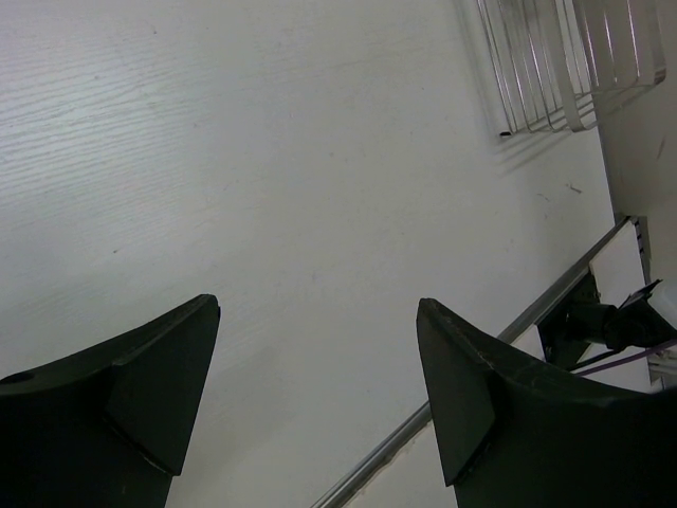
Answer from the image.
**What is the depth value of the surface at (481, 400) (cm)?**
8.4

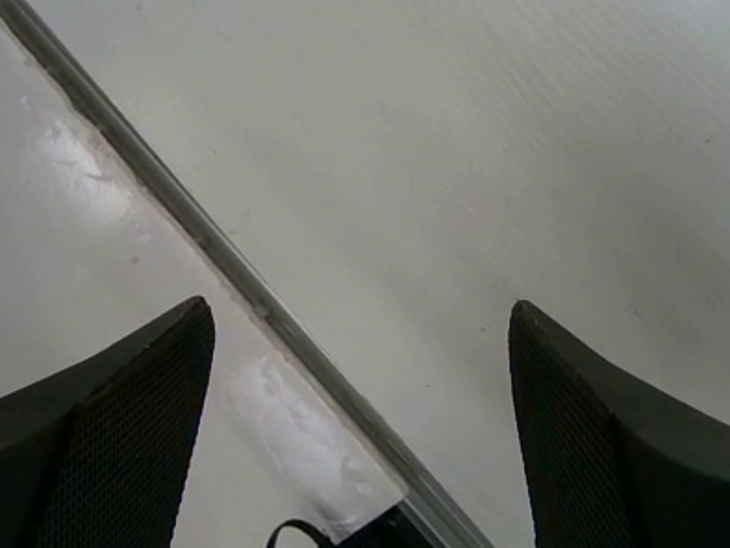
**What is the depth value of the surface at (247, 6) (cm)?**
35.1

